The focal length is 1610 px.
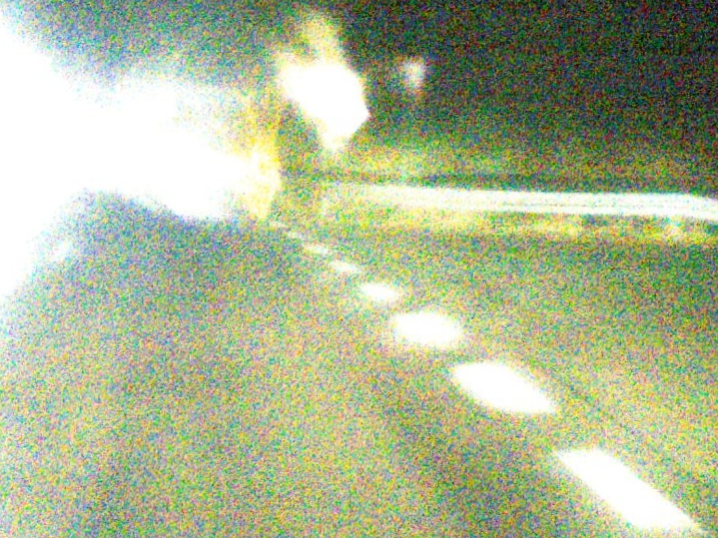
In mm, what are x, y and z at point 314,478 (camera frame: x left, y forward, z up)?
(213, 7588, -924)

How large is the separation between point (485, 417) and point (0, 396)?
2.87 meters

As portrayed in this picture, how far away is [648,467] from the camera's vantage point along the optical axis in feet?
24.8

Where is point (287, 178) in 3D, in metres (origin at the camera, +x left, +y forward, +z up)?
(1.63, 36.74, 1.97)

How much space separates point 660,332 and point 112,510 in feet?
23.0

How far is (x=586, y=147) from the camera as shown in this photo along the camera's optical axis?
112 ft

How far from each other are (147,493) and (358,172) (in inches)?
1174

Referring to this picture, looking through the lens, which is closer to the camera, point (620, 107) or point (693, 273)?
point (693, 273)

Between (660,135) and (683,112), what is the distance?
3.79 ft

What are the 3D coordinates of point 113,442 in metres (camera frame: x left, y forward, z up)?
(1.23, 8.07, -0.82)

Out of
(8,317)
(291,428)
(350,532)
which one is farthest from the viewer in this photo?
(8,317)

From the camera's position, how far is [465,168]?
123ft

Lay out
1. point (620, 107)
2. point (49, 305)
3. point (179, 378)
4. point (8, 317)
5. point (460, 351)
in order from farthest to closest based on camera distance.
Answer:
point (620, 107)
point (49, 305)
point (8, 317)
point (460, 351)
point (179, 378)

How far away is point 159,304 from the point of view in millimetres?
14722

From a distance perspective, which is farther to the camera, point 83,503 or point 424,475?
point 424,475

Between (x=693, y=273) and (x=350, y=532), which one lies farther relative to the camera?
(x=693, y=273)

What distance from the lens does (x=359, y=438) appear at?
8375 mm

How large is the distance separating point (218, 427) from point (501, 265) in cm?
1091

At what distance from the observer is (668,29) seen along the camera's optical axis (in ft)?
112

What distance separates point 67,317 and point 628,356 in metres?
4.74

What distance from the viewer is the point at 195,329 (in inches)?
509

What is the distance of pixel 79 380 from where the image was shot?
33.5 feet

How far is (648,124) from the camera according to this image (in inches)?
1309
